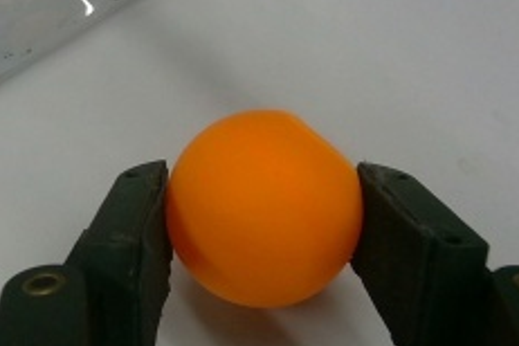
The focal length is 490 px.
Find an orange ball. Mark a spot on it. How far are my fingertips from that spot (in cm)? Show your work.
Where the fingertips would meet: at (260, 201), depth ≈ 11.2 cm
Orange ball: at (263, 192), depth ≈ 7.4 cm
Ahead = object depth − fingertip depth = 7.4 − 11.2 = -3.8 cm
Right of the fingertips ≈ -0.2 cm
Down from the fingertips ≈ -0.4 cm
Total distance = √(ahead² + right² + down²) = √((-3.8)² + (-0.2)² + (-0.4)²) = 3.8 cm
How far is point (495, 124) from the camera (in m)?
0.141
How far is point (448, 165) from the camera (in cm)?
13.5
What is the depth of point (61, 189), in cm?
13.0
